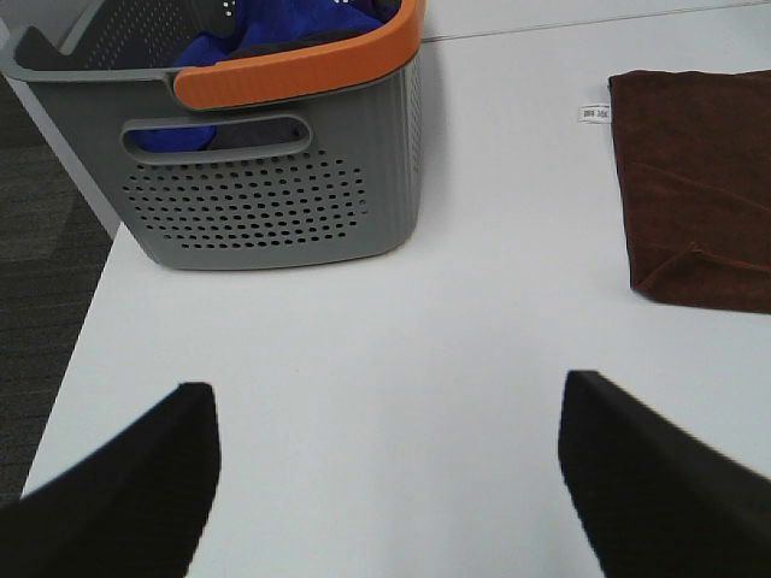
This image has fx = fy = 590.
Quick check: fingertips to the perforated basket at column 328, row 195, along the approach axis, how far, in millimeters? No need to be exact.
307
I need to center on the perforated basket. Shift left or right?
left
